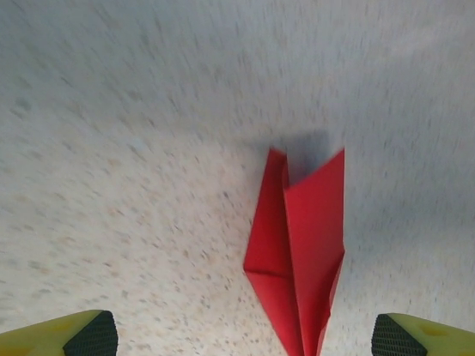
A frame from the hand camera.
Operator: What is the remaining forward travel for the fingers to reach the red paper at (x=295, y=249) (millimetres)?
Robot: approx. 130 millimetres
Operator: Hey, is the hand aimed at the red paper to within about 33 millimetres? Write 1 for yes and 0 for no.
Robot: 0
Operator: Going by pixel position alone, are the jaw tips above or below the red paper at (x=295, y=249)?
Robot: below
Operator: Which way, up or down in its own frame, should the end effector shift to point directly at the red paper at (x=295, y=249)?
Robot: down
